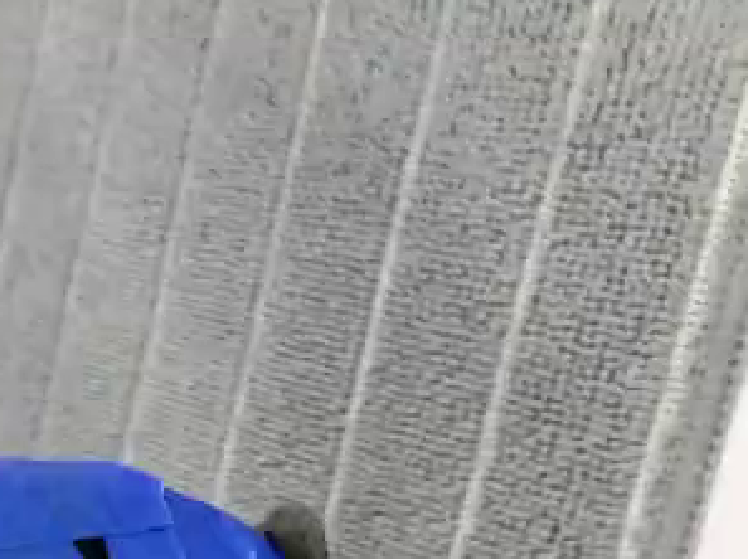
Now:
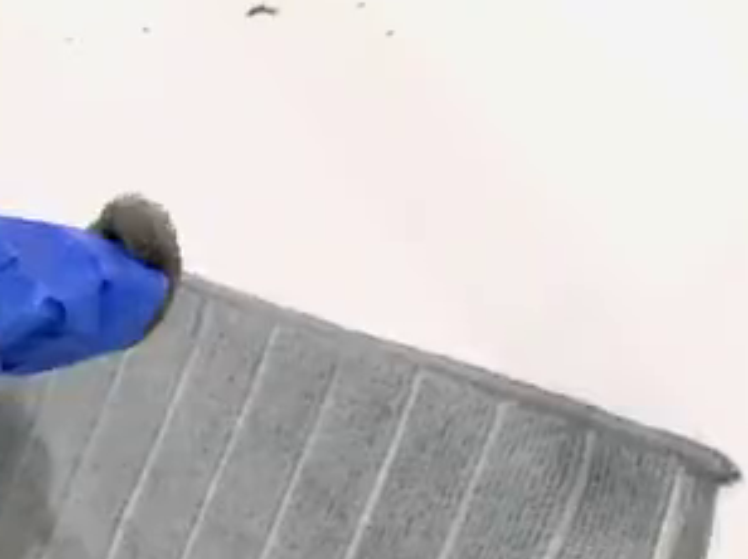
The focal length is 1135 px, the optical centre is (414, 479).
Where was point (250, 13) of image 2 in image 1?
out of view
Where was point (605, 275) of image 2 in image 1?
out of view
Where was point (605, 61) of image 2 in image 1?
out of view
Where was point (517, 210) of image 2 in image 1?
out of view
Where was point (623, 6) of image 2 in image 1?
out of view
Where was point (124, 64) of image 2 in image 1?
out of view
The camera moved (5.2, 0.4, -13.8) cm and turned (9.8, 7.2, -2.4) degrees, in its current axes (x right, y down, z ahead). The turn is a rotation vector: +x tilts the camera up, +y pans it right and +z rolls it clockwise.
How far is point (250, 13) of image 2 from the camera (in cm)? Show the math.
Same point in image 1: out of view, so can't triangulate
Depth ≈ 33.4 cm
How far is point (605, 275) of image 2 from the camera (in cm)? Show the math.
Same point in image 1: out of view, so can't triangulate
Depth ≈ 25.5 cm
